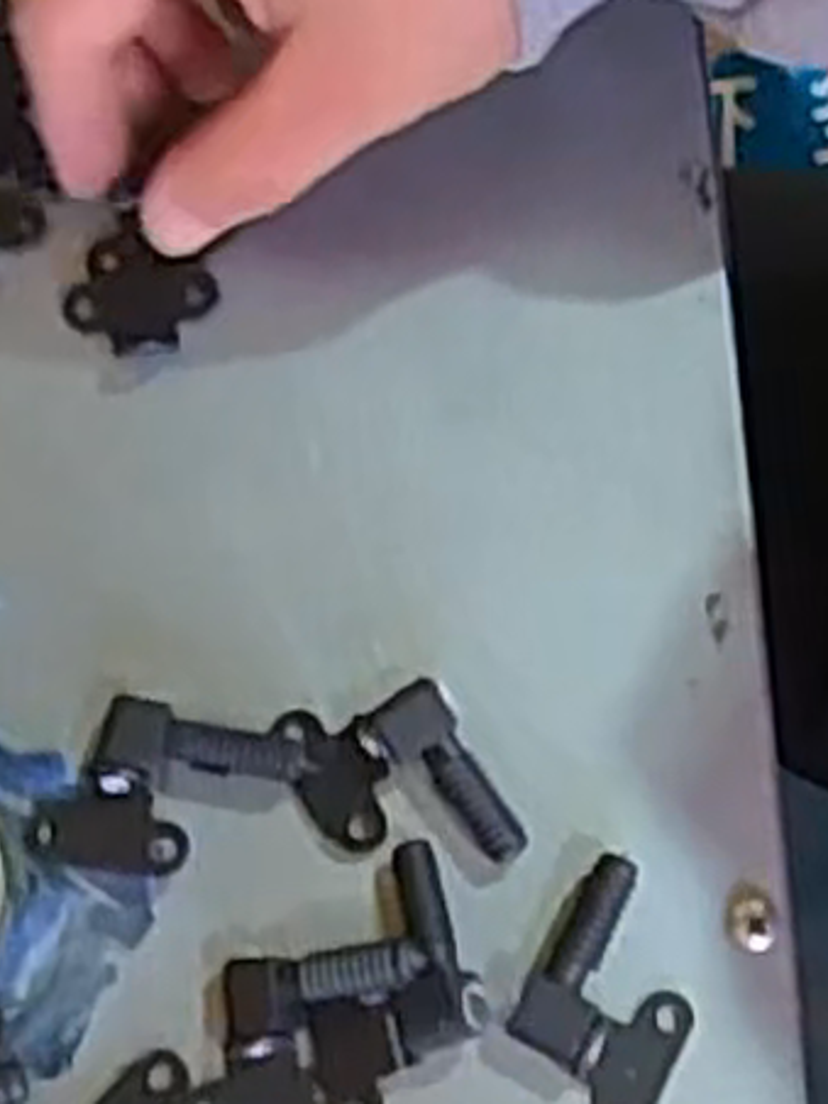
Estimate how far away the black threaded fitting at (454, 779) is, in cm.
33.1
